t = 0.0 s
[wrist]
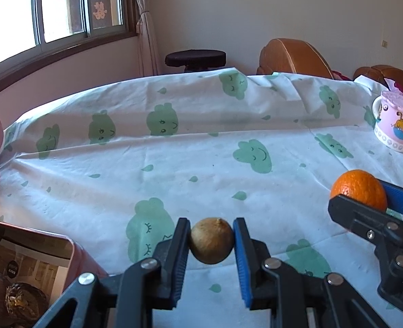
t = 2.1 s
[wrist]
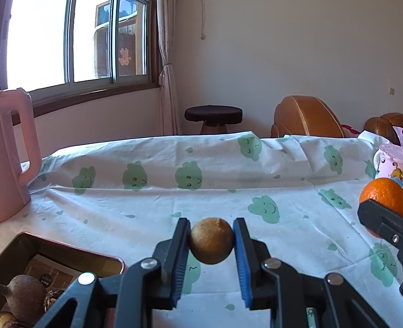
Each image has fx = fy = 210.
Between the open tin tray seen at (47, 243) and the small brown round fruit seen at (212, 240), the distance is 17.2 cm.
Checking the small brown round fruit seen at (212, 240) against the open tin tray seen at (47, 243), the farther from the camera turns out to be the open tin tray.
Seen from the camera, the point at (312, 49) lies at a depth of 186.4 cm.
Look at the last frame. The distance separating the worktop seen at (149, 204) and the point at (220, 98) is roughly 224.7 cm.
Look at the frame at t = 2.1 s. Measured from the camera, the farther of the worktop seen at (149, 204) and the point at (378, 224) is the worktop seen at (149, 204).
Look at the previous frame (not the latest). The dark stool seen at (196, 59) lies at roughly 169.3 cm from the camera.
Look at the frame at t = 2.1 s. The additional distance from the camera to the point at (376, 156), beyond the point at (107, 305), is 28.3 cm.
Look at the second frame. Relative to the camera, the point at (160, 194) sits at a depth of 31.2 cm.
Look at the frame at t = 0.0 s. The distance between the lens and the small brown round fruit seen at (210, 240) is 9.8 cm.
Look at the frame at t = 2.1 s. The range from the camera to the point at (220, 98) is 235.6 cm.
